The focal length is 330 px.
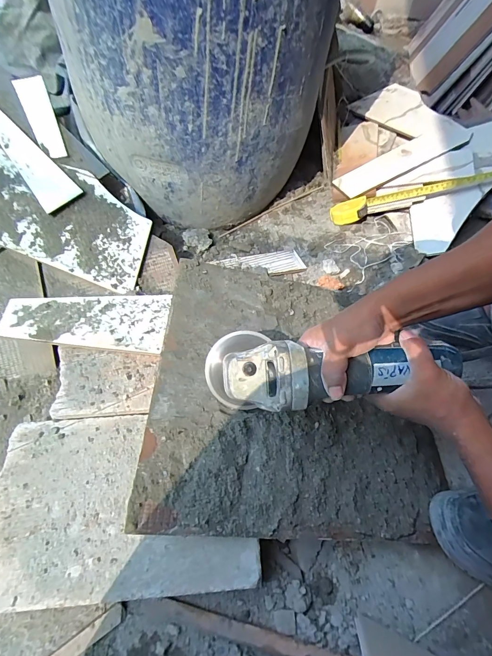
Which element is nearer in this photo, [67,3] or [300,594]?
[300,594]

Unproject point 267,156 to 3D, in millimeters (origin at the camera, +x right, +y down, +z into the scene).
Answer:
(42, -324, 634)

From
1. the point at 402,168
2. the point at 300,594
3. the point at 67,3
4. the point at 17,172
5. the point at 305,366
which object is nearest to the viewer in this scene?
the point at 305,366

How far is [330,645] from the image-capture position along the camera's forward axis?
0.35 m

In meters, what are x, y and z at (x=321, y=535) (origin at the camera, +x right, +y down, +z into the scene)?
(0.084, 0.230, 0.362)

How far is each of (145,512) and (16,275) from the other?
0.48 metres

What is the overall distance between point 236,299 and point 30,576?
16.32 inches

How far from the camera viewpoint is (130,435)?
0.43 meters

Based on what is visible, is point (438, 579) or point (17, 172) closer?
point (438, 579)

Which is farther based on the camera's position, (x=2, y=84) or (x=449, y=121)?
(x=449, y=121)

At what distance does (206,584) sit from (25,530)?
20.8 cm

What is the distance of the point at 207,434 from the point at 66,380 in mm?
231

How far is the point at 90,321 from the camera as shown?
52.1cm

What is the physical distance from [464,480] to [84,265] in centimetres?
67.9

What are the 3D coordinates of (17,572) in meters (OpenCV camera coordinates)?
(-0.236, 0.253, 0.347)

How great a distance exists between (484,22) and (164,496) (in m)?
1.39

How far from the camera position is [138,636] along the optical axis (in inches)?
14.55

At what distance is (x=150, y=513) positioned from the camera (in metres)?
0.34

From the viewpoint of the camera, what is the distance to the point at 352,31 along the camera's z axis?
1.32 m

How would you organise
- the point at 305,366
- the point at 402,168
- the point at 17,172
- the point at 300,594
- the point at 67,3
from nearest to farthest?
the point at 305,366
the point at 300,594
the point at 67,3
the point at 17,172
the point at 402,168

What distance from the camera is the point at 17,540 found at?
0.36m

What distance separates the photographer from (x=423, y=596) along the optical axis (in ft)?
1.23

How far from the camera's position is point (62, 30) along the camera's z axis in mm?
544
